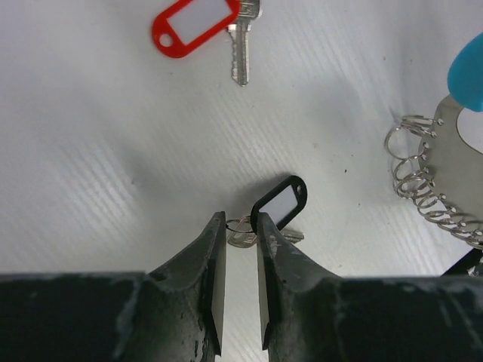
how much further does the gripper need to advance to be level with the red-tagged key at pixel (189, 23)
Give it in inches. Return JSON.
=> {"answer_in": 2.7}
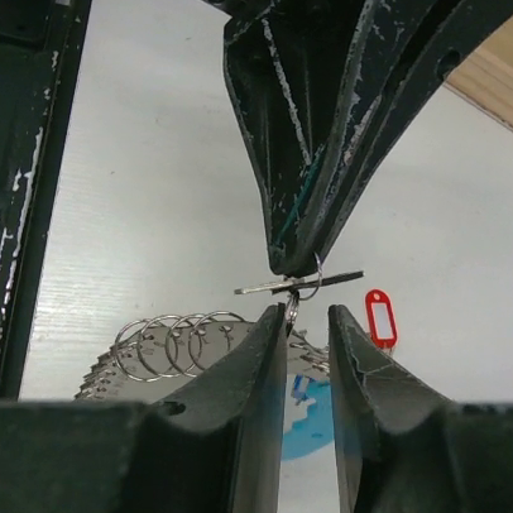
how much further does the gripper need to advance to be level with the red tag at pixel (378, 301)
Give it in inches. Return JSON.
=> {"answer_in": 5.5}
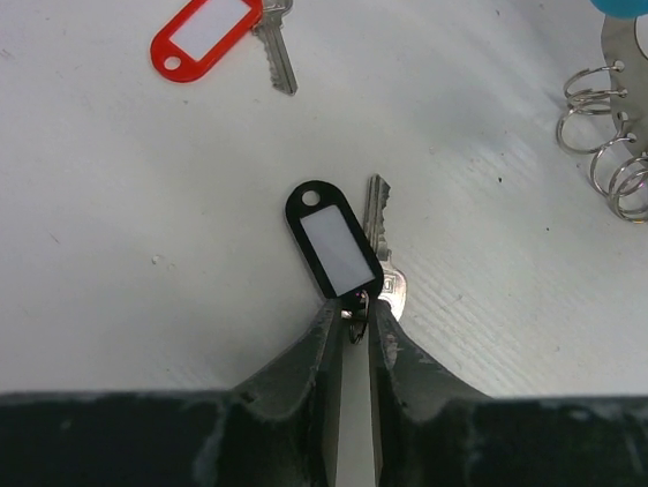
how much further does the gripper need to advance to be level with the black-tagged key at pixel (333, 242)
Give it in inches. Return JSON.
=> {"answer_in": 0.8}
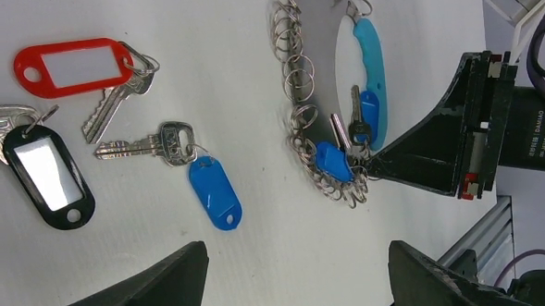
how much further does the gripper need to advance to be level with the red tag at pixel (54, 69)
Give it in inches. Return JSON.
=> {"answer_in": 2.5}
